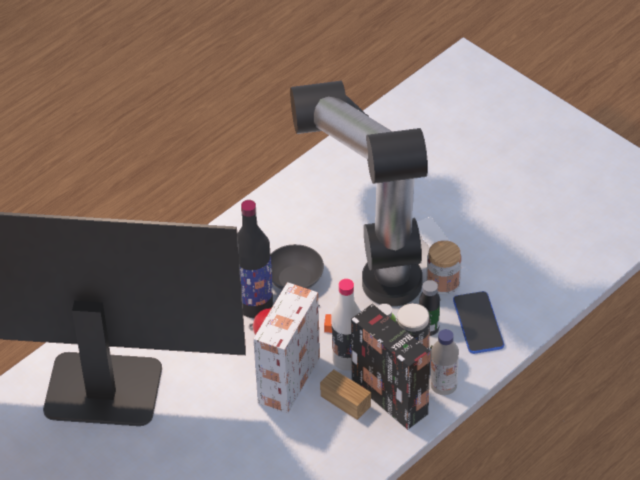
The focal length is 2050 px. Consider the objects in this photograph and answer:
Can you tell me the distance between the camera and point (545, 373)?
4.895 m

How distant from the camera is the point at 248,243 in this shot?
4.071 meters

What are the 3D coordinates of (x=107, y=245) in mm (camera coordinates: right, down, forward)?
(-390, 10, 3770)

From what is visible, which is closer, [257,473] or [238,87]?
[257,473]

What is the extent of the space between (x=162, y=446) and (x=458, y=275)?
0.712 meters

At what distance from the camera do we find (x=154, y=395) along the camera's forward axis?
408.1 cm

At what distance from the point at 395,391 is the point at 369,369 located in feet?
0.242

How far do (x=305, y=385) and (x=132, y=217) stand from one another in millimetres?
1289

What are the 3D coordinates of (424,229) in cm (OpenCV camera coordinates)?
(21.9, -2.2, 431.2)

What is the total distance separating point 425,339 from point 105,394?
64.3 cm

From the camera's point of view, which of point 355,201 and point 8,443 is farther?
point 355,201

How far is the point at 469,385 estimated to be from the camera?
4095 mm

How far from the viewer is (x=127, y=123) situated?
5.488 metres

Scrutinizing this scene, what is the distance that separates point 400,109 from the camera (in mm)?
4624

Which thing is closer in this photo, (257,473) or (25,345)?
(257,473)

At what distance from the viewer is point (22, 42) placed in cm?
571.0

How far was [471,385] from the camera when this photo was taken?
409.5 centimetres
